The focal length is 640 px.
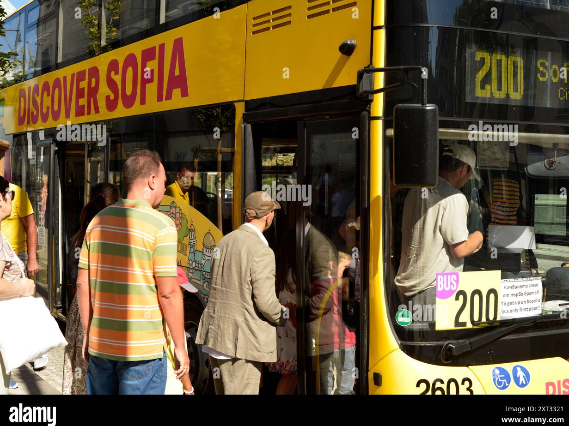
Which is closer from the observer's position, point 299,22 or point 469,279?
point 469,279

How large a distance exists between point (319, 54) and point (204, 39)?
1.59 m

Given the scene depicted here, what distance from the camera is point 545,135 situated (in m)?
3.86

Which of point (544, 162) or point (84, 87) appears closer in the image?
point (544, 162)

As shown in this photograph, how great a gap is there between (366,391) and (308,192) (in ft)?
4.50

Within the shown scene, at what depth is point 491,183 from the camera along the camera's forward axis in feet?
12.3

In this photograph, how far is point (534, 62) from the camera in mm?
3836

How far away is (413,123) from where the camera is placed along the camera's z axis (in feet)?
10.8

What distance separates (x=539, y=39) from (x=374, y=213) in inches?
57.6

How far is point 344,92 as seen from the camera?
4.02m

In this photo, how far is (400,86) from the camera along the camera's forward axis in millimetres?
3605

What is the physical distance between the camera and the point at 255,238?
434 cm

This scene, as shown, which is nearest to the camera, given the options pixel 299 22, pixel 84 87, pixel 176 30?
pixel 299 22

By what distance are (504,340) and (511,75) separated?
1.54 m

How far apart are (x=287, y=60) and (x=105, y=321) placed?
7.20 feet

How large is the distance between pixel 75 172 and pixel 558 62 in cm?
600

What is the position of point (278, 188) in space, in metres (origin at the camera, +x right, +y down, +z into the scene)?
(-0.04, -0.18, 4.68)

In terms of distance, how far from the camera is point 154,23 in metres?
6.30

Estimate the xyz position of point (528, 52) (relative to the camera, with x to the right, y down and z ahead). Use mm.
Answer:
(1447, -953, 3826)

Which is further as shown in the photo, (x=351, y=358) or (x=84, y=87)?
(x=84, y=87)

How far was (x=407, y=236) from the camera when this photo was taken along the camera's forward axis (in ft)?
12.0

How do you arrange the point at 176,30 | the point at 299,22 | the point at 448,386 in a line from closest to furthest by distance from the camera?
the point at 448,386 < the point at 299,22 < the point at 176,30

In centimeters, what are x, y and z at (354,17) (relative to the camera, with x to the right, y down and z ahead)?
(43, -120, 397)
